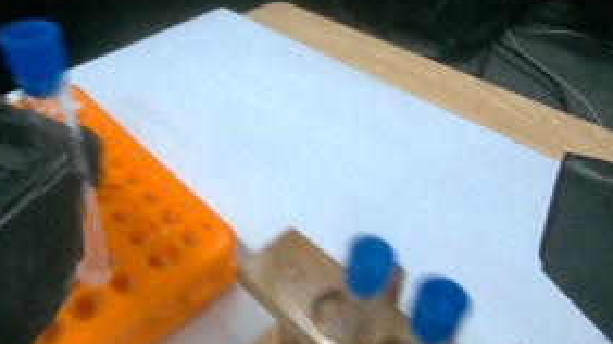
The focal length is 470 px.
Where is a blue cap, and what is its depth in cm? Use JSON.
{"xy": [31, 42], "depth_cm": 13.4}
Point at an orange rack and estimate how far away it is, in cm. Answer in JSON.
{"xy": [172, 244], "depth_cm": 26.4}
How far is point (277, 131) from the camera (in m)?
0.416
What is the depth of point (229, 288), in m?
0.297
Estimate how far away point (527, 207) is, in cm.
33.0
